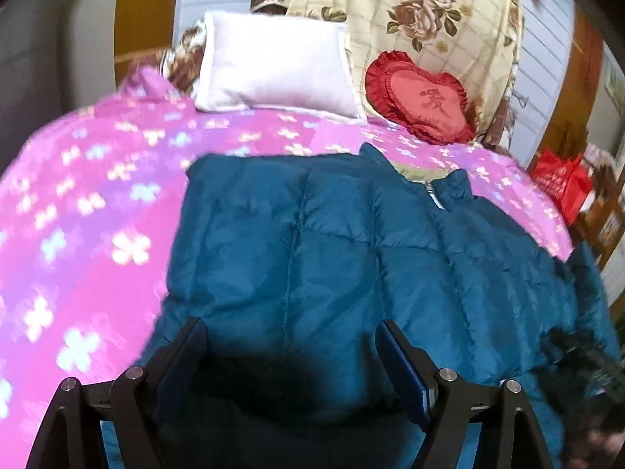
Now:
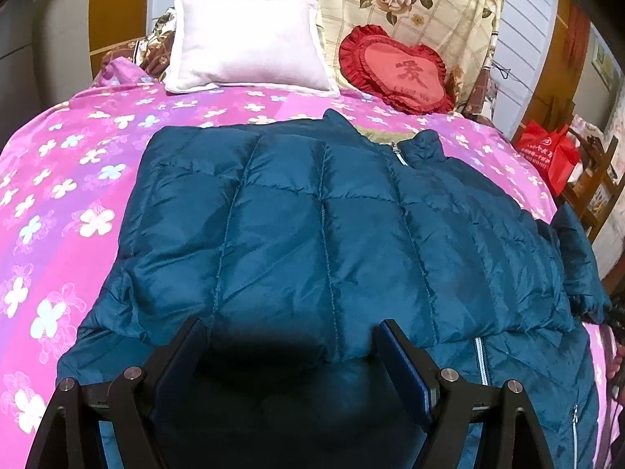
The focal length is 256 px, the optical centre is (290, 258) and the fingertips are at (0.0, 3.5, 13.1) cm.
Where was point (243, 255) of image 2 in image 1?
[307, 308]
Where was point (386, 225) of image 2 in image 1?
[434, 277]
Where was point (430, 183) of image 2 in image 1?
[467, 230]
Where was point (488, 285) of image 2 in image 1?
[516, 331]
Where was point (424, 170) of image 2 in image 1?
[458, 213]
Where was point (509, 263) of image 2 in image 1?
[532, 308]
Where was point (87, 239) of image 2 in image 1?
[121, 266]
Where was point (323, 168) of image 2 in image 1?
[374, 213]
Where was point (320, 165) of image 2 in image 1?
[371, 210]
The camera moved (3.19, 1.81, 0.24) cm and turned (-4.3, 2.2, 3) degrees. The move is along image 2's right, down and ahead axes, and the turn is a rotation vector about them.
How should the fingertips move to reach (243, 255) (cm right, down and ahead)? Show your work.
Same point in image 1: (307, 308)
Lens distortion: small
Without the rotation = (307, 308) rotated by (4.3, -2.2, -3) degrees = (299, 288)
Shift in x = 299 - 243 = 56 px
Pixels from centre = 299 - 290 = 9 px
Depth = (focal length * move right - pixels from centre * move ahead) / shift = (256 * 3.19 - 9 * 0.24) / 56 = (816.64 - 2.16) / 56 = 814.48 / 56 = 14.5 cm
Right of the camera = (x - centre x) * depth / focal length = (243 - 290) * 14.5 / 256 = -2.7 cm
Down from the camera = (y - centre y) * depth / focal length = (255 - 258) * 14.5 / 256 = -0.2 cm
From the fingertips = (right, down, depth) - fingertips = (-2.7, -0.2, 14.5) - (0.0, 3.5, 13.1) = (-2.7, -3.7, 1.4) cm
If I closed now, would that point be between the fingertips? no
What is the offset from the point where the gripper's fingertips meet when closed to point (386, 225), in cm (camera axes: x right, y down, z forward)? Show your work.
Same point in image 1: (434, 277)
Lens distortion: too large to triangulate
Estimated depth ≈ 16.4 cm
Right of the camera ≈ 6.5 cm
Down from the camera ≈ -2.2 cm
From the fingertips = (right, down, depth) - fingertips = (6.5, -2.2, 16.4) - (0.0, 3.5, 13.1) = (6.5, -5.7, 3.3) cm
If I closed now, would that point be between the fingertips? no
